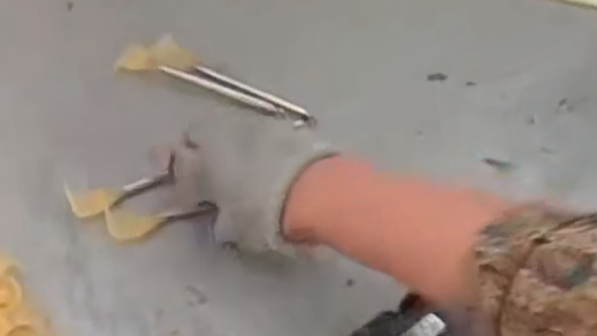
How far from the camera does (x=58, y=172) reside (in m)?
0.543

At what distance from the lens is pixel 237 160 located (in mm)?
419

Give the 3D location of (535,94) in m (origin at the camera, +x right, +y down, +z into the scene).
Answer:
(0.194, -0.062, 0.601)

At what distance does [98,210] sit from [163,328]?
0.337 feet

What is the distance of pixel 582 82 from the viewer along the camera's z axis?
0.610 meters

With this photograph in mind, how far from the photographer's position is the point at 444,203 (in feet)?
1.186

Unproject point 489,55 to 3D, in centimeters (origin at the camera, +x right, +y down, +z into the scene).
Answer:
(17.7, -10.6, 67.2)

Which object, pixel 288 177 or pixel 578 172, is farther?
pixel 578 172

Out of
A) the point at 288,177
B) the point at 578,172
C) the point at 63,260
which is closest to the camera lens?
the point at 288,177

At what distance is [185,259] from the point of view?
1.565 feet

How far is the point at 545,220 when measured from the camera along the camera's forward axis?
314 millimetres

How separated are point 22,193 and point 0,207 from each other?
0.069ft

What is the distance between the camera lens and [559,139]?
0.574 meters

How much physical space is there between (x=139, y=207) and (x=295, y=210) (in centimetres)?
15.2

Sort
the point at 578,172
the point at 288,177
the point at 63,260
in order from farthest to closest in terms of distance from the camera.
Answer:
the point at 578,172
the point at 63,260
the point at 288,177

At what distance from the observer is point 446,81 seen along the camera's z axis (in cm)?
60.9

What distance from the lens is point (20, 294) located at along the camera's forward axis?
0.441 m

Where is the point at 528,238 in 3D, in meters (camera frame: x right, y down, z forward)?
(0.096, 0.030, 0.308)

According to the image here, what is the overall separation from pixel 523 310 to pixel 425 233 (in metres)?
0.069

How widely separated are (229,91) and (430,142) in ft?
0.544

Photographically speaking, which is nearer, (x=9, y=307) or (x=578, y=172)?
(x=9, y=307)

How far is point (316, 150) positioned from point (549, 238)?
0.149m
